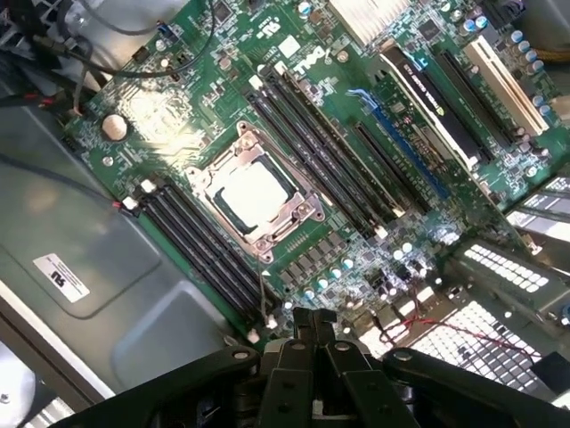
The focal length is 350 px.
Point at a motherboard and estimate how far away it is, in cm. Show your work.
Position in the image: (341, 140)
Endpoints: (141, 226), (529, 45)
Apparent span = √((529 − 141)² + (226 − 45)²) = 428 px
Physical span ≈ 33.0 cm
Depth = focal length × physical span / apparent span = 350 × 33.0 / 428 = 27.0 cm
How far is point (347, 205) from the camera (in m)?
0.28
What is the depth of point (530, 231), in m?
0.24
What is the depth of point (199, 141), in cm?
28.2
